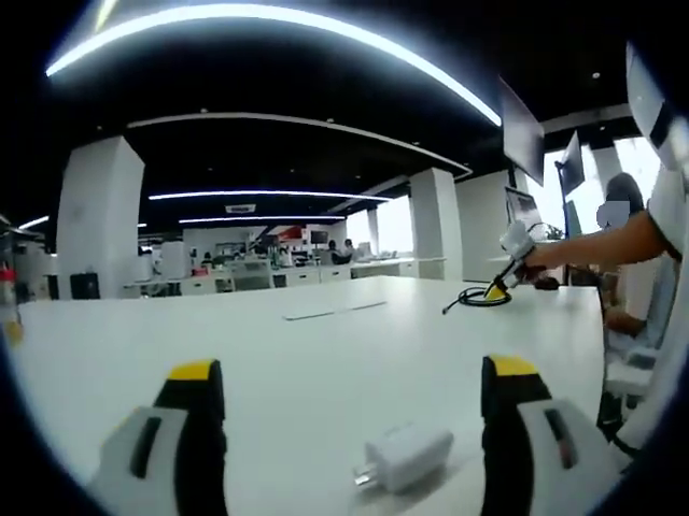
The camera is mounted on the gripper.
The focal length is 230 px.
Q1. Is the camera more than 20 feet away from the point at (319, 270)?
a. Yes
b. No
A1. b. No

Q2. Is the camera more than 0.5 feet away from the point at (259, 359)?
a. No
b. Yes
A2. b. Yes

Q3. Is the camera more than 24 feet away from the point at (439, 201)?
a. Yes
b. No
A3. b. No

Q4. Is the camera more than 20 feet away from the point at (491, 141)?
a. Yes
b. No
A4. b. No

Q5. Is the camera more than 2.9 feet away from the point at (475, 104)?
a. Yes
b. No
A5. a. Yes

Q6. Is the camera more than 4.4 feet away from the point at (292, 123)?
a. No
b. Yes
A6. b. Yes

